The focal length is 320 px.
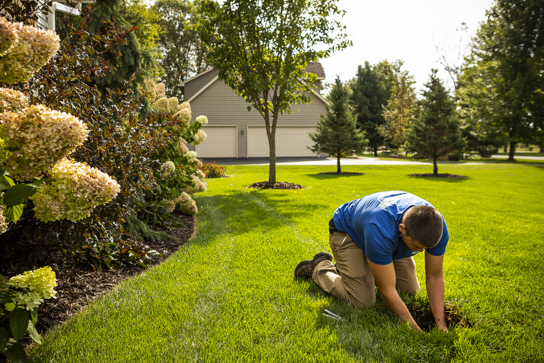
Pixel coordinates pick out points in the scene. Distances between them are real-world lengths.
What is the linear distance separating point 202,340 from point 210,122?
22371 millimetres

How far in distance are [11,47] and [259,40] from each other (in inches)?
376

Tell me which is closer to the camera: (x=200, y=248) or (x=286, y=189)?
(x=200, y=248)

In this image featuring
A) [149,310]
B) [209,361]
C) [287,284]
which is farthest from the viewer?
[287,284]

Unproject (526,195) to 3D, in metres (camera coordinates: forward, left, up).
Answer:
(9.27, -7.27, -0.40)

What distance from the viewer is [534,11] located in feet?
78.8

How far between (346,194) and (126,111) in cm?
661

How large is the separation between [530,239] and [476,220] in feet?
3.99

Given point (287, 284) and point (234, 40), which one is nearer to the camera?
point (287, 284)

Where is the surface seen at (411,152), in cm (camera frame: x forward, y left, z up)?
(1662, -716, 151)

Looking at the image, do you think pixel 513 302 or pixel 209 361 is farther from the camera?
pixel 513 302

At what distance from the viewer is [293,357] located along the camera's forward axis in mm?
2148

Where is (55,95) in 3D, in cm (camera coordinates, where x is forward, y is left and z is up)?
(256, 171, 68)

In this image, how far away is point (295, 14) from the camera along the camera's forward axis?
373 inches

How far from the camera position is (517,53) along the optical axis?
984 inches

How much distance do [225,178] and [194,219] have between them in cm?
720

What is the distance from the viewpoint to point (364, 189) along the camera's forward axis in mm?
9773

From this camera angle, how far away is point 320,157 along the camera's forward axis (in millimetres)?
25406

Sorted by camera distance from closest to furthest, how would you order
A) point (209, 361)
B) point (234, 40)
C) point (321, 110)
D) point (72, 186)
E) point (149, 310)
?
point (72, 186) < point (209, 361) < point (149, 310) < point (234, 40) < point (321, 110)

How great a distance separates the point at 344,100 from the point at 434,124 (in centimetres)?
438

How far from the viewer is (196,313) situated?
268 cm

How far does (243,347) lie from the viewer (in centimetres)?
226

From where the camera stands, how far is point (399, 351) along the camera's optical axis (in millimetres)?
2172
